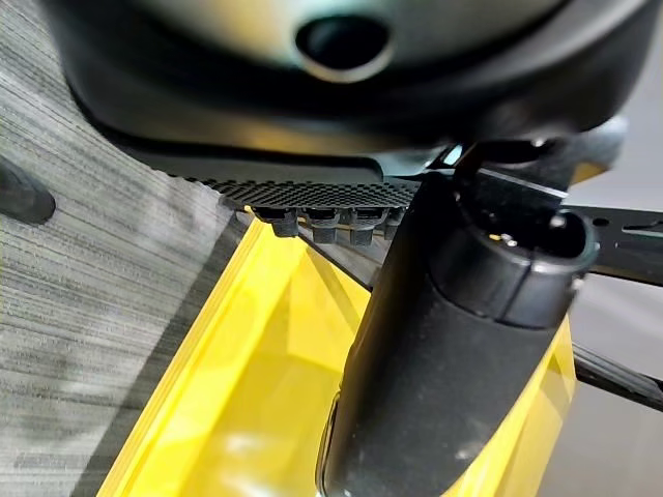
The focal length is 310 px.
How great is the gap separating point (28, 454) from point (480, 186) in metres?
0.768

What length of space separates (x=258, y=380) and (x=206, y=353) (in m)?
0.106

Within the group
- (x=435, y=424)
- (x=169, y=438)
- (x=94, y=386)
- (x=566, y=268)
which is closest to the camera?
(x=566, y=268)

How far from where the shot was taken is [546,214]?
71 millimetres

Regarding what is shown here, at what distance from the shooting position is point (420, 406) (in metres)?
0.082

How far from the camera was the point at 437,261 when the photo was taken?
0.230 ft

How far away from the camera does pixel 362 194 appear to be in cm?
9.5

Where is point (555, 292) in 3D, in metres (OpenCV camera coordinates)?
(0.043, 0.006, 0.065)

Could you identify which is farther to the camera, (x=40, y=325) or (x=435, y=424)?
(x=40, y=325)

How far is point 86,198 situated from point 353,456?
23.40 inches

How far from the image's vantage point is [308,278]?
54.4 centimetres

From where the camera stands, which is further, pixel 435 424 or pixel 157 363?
pixel 157 363

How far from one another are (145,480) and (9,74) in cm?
59.7

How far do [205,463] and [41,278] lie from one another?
382 mm

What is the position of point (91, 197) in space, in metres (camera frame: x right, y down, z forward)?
(-0.405, -0.103, 0.495)

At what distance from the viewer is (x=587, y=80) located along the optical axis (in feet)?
0.149

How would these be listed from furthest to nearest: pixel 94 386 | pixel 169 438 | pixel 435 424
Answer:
pixel 94 386 → pixel 169 438 → pixel 435 424

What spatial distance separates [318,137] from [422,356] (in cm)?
5.5

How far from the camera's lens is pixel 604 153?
62 mm

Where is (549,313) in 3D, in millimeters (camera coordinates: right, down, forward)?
(43, 11, 67)

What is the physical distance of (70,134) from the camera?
18.36 inches

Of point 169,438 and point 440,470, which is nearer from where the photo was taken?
point 440,470

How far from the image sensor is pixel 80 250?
49.8 centimetres
